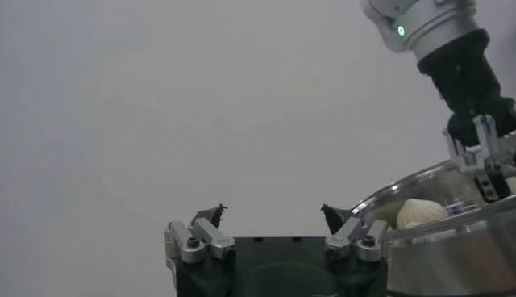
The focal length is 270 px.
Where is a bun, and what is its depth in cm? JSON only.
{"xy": [421, 214], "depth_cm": 40.2}
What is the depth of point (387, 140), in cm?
71.8
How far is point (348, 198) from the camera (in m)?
0.682
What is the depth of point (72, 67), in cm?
65.9
